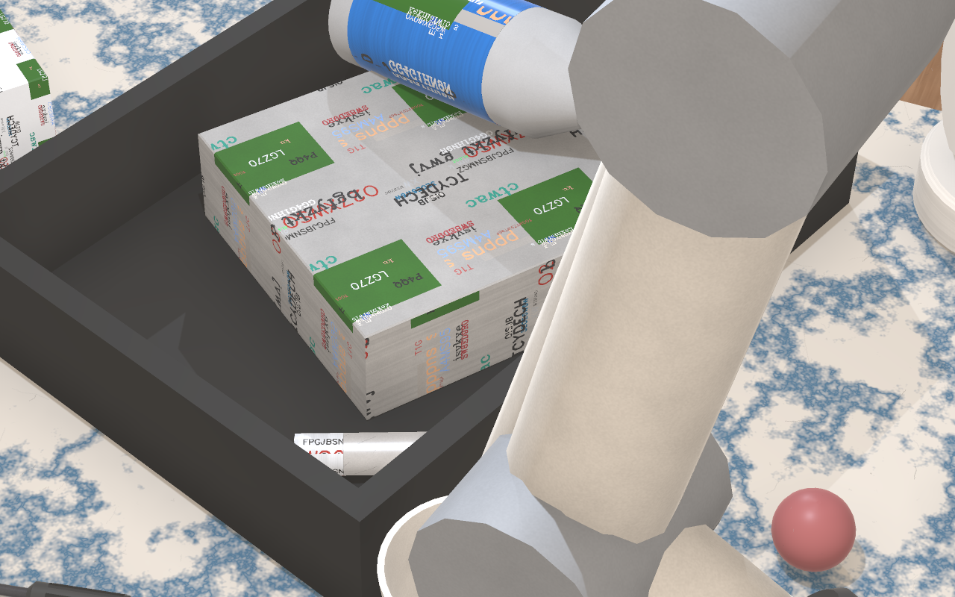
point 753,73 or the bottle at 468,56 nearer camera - point 753,73
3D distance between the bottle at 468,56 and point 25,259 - 25.2 cm
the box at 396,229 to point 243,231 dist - 9.5 cm
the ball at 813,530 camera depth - 102.0 cm
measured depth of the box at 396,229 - 112.2 cm
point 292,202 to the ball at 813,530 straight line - 31.9 cm
